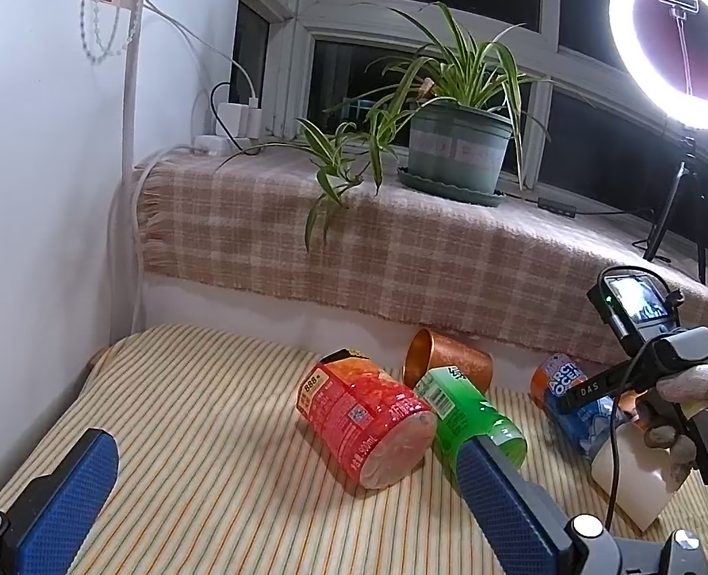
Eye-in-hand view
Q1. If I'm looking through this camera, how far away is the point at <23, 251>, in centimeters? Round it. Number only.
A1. 28

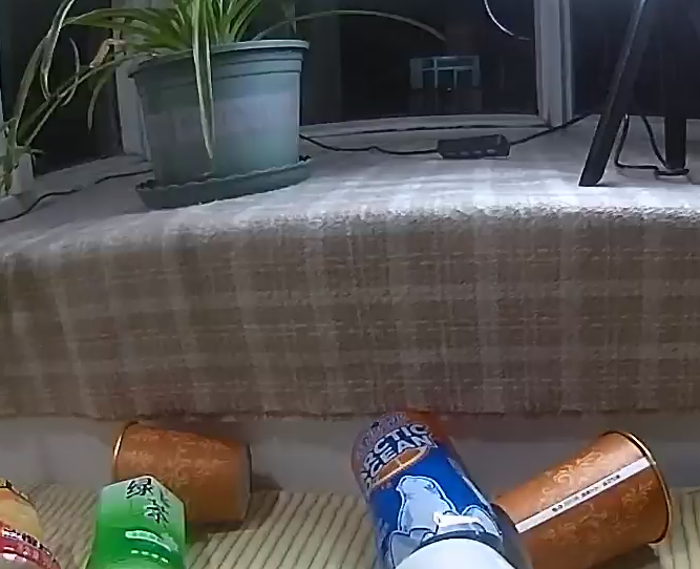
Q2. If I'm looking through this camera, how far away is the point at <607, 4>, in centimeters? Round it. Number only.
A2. 92

